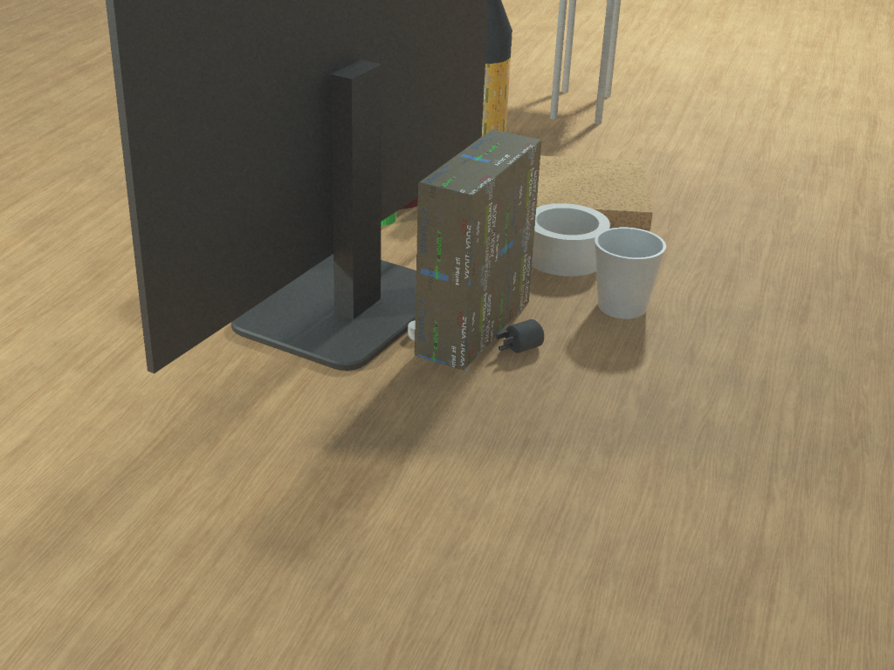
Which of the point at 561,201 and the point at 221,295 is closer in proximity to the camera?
the point at 221,295

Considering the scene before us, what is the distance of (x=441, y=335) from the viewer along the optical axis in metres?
1.224

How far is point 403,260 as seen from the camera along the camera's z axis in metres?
1.439

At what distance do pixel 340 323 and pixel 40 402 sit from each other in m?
0.317

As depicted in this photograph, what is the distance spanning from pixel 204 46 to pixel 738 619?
2.084ft

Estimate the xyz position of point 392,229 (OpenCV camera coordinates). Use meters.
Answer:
(-0.069, -0.133, 1.510)

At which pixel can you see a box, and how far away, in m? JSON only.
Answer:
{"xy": [597, 188], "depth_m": 1.586}

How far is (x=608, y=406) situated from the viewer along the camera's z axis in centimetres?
118.3

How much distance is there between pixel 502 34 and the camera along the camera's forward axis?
1.608 metres

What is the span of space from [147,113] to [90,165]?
74.5 cm

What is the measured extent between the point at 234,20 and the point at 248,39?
27 mm

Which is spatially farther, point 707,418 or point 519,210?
point 519,210

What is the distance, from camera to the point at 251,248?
1.134 meters

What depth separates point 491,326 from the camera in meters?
1.270

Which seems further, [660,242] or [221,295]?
[660,242]

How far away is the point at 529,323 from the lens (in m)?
1.262

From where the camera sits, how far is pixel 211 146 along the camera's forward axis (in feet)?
3.409

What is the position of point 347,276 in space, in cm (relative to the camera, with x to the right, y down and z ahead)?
(-10.7, -6.3, 127.1)
